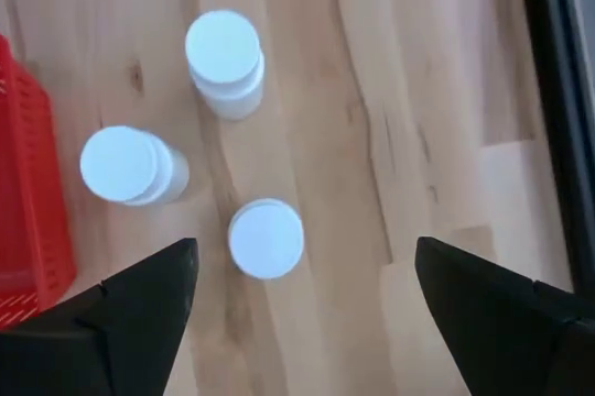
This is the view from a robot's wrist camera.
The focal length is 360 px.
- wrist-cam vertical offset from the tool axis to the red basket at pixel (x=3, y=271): Down by 7.2 cm.
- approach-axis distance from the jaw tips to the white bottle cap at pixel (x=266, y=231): 6.0 cm.
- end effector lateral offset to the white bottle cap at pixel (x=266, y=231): Left by 1.8 cm.
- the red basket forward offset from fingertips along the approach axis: 10.3 cm.
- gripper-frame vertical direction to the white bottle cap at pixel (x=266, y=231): Down.
